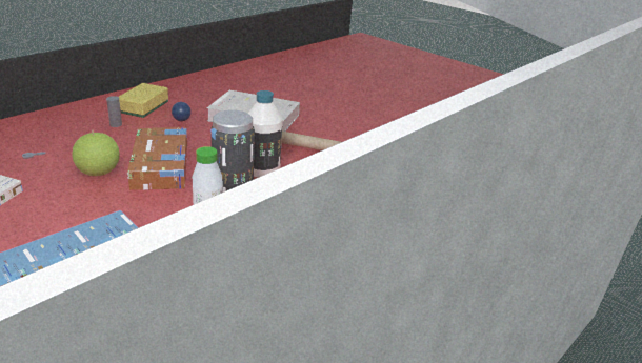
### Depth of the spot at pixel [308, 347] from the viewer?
Somewhere near 41.4 cm.

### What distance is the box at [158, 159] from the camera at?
Approximately 93.3 cm.

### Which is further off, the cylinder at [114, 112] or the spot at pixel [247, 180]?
Looks like the cylinder at [114, 112].

